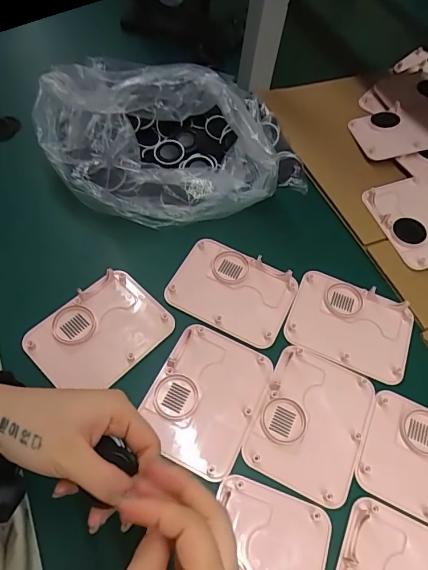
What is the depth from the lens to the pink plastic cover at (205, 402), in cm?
39.0
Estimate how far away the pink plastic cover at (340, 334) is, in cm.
44.2
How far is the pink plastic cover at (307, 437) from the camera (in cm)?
38.7
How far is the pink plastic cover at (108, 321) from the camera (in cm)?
41.3
